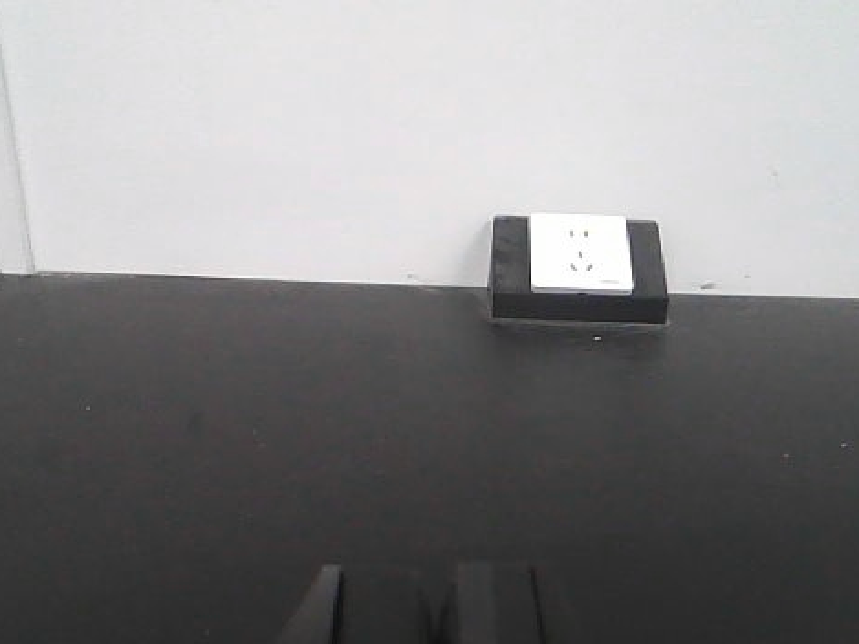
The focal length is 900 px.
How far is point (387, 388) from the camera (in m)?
0.622
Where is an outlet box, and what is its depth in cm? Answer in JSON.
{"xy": [581, 255], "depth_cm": 76.8}
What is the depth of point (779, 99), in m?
0.762
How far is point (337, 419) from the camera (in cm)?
57.4
